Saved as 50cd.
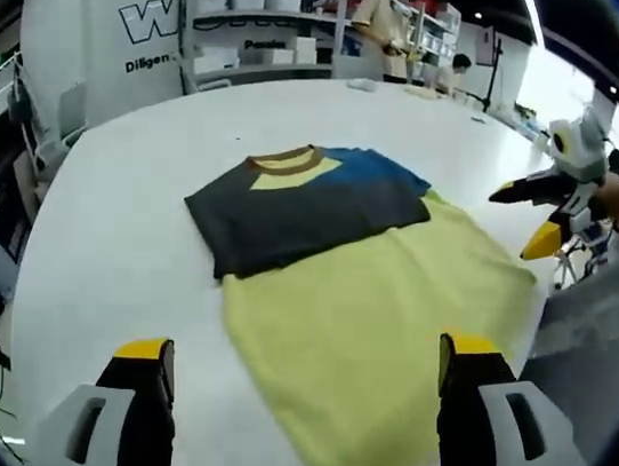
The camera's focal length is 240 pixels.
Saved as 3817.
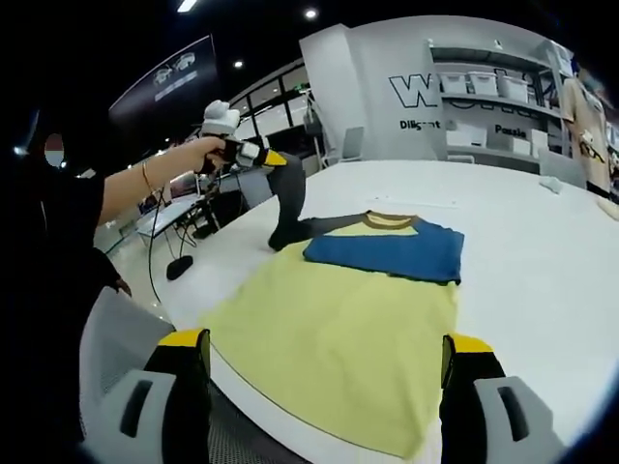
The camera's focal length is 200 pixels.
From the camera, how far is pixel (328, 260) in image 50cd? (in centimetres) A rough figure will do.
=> 25
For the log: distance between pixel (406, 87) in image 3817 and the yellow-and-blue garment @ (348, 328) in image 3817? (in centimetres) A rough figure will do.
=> 277
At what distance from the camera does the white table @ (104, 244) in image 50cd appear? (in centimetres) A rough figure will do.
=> 23
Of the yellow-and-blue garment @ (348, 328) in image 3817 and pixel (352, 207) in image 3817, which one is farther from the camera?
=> pixel (352, 207) in image 3817
